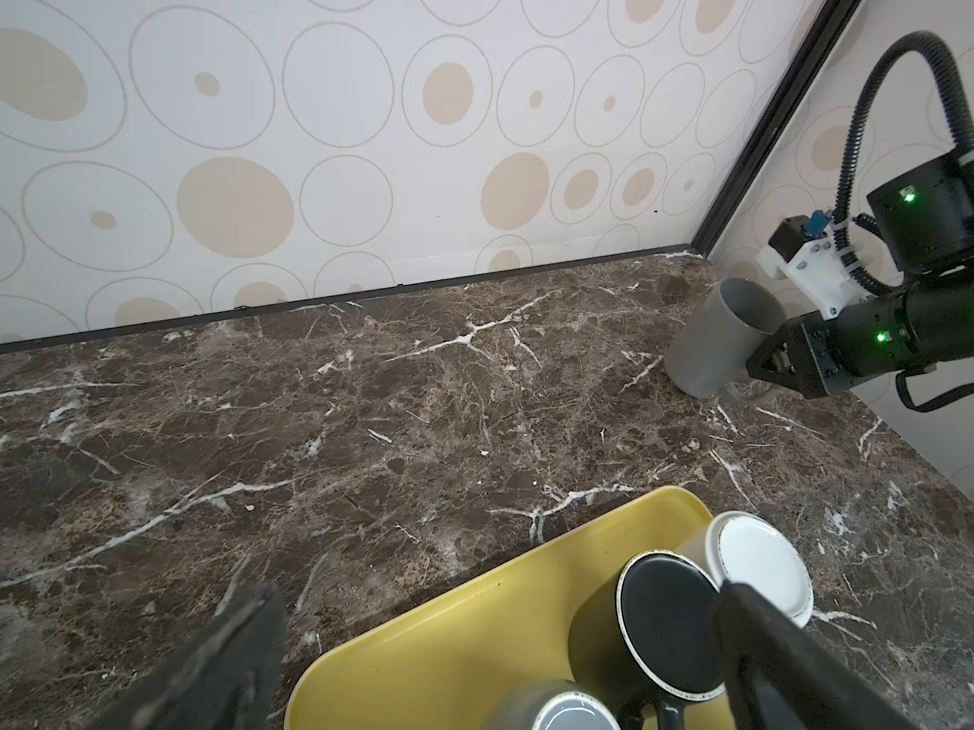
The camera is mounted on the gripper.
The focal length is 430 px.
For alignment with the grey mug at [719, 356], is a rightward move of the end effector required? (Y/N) Y
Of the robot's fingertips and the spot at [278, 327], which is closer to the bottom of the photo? The robot's fingertips are closer to the bottom edge than the spot at [278, 327].
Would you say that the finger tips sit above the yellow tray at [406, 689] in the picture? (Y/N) Y.
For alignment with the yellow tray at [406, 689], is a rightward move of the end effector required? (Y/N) N
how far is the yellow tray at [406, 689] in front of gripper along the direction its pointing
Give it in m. 0.112 m forward.
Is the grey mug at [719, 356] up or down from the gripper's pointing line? The gripper should go down.
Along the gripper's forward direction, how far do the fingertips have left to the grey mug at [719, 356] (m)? 0.352 m along the approach axis.
